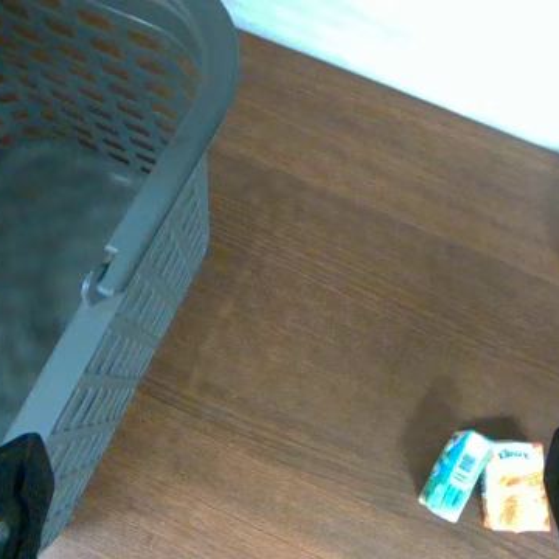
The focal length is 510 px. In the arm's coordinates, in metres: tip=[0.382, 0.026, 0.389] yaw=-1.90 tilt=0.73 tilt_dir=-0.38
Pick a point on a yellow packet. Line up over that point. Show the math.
Yellow packet: pixel (516, 505)
Spot straight below the gripper: (280, 430)
Offset right in the image ≈ 0.214 m
Offset up in the image ≈ -0.063 m
Image right, in the arm's axes = (cos(yaw), sin(yaw)) = (cos(-1.90), sin(-1.90)) = (-0.323, -0.946)
Image up, in the arm's axes = (-sin(yaw), cos(yaw)) = (0.946, -0.323)
Move = offset right · image right + offset up · image up = 0.214 · (-0.323, -0.946) + (-0.063) · (0.946, -0.323) = (-0.129, -0.182) m
New position = tip + move = (0.382, 0.026) + (-0.129, -0.182) = (0.253, -0.156) m
Length of the move = √((-0.129)² + (-0.182)²) = 0.223 m
Lined up before the move (within 0.02 m)? 0.223 ≥ 0.02, so no
